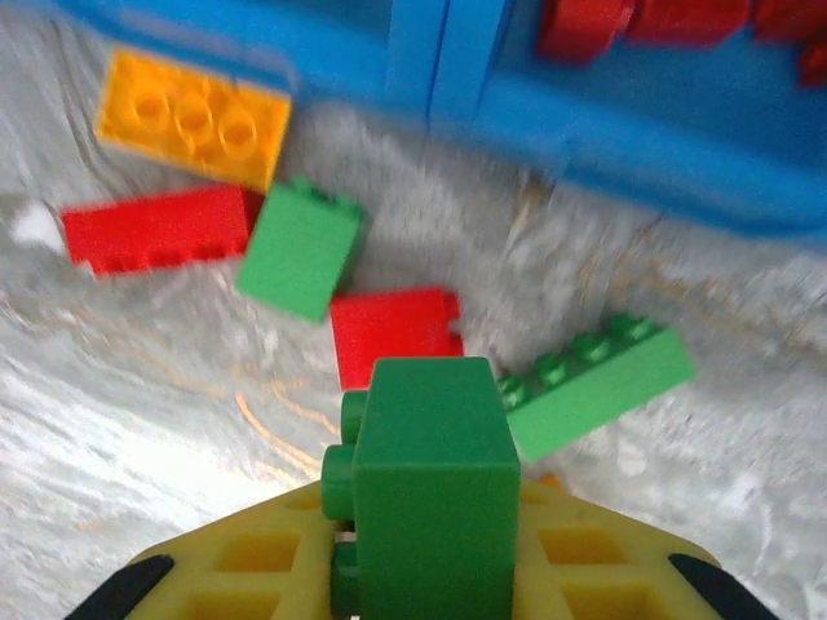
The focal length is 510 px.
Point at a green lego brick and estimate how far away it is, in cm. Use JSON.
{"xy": [308, 235], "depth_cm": 16.6}
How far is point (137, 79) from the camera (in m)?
0.17
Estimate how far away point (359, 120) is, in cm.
19.2
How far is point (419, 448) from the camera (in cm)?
6.3
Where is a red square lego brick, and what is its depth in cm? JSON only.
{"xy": [403, 323], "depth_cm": 16.8}
